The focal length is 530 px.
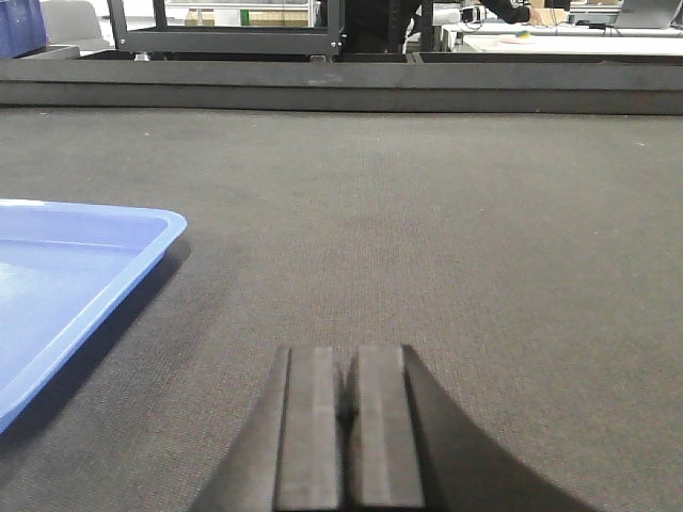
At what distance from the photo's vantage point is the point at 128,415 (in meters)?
0.30

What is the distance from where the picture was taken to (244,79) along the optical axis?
92.0 cm

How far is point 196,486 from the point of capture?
0.873 ft

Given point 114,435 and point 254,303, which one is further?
point 254,303

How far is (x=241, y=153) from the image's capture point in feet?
2.41

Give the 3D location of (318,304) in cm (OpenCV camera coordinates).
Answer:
(-1.7, 5.0, 40.1)

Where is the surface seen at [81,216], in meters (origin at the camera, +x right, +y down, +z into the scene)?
(-0.229, -0.020, 0.469)

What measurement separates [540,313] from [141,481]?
0.28 m

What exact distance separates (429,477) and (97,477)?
24.6 centimetres

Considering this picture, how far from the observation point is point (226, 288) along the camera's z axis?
0.42 meters

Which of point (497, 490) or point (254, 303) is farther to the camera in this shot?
point (254, 303)

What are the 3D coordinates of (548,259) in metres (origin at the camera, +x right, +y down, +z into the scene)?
(0.180, 0.018, 0.462)

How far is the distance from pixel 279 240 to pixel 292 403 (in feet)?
1.35

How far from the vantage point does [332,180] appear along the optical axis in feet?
2.11

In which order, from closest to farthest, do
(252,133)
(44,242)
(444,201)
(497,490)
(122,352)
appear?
(497,490) → (122,352) → (44,242) → (444,201) → (252,133)

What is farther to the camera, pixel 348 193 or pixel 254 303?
pixel 348 193

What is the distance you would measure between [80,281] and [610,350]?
39.2 cm

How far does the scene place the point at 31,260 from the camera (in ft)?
1.46

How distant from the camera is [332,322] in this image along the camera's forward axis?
0.38 m

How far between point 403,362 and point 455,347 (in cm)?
26.3

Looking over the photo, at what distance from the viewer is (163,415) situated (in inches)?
11.72

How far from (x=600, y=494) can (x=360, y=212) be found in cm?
35.3

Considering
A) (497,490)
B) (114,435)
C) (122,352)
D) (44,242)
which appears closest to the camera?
(497,490)
